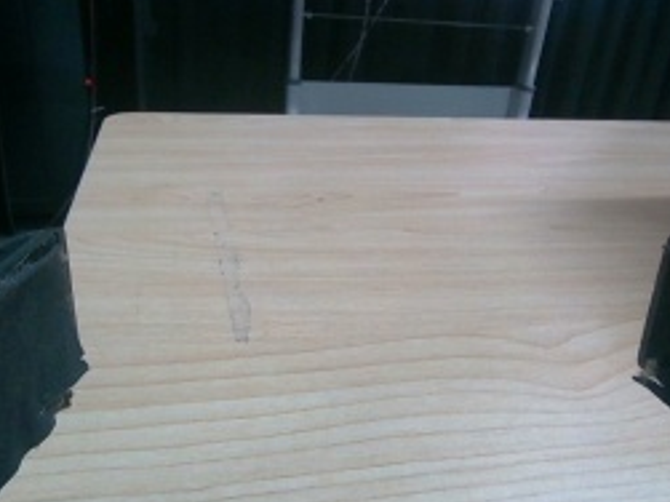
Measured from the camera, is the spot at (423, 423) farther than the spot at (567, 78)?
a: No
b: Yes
a
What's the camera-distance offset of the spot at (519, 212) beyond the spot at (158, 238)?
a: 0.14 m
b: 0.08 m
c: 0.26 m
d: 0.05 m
b
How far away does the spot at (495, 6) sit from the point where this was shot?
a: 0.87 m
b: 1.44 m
b
